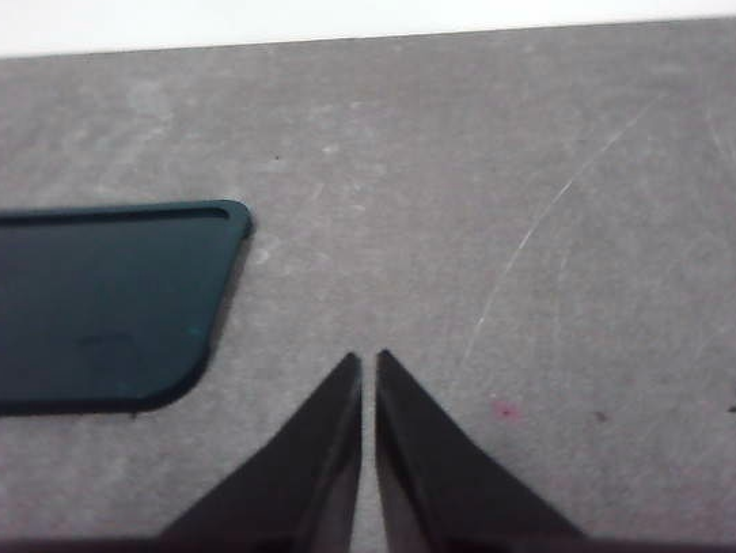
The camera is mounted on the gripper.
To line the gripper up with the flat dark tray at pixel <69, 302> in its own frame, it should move 6.2 inches to the left and 3.3 inches down.
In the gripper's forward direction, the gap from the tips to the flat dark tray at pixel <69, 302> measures 7.3 inches.
